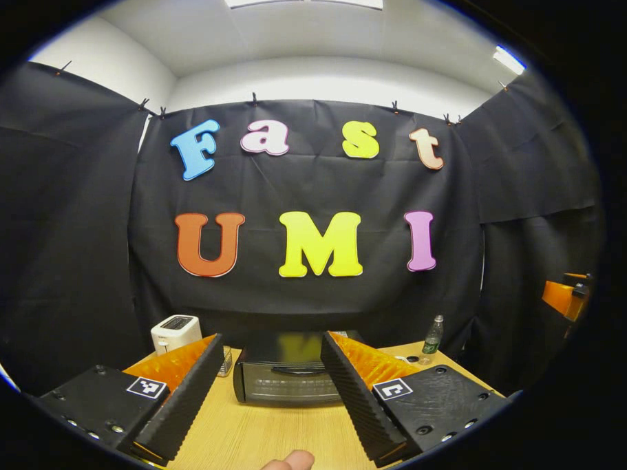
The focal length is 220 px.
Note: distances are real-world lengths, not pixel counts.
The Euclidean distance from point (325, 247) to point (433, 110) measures 1221 mm.
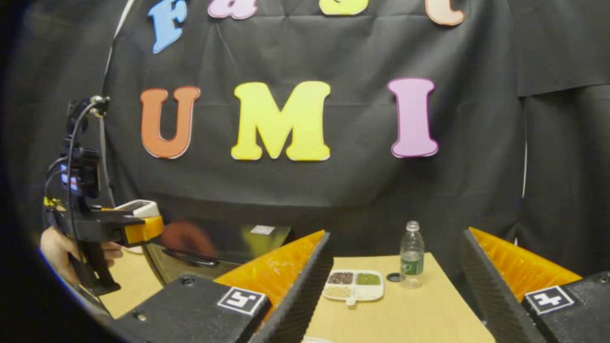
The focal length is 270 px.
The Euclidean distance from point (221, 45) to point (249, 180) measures 607 mm.
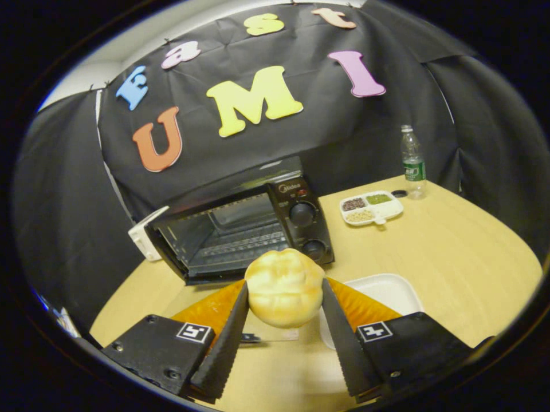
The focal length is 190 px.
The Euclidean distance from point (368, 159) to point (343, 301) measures 703 mm.
